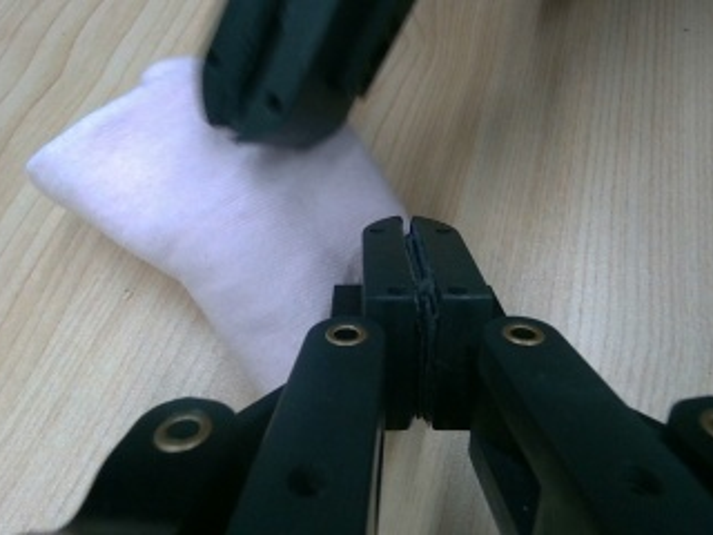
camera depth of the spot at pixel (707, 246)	5 inches
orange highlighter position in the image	can't see any orange highlighter
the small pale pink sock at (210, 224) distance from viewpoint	4 inches
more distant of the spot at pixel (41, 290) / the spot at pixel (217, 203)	the spot at pixel (41, 290)
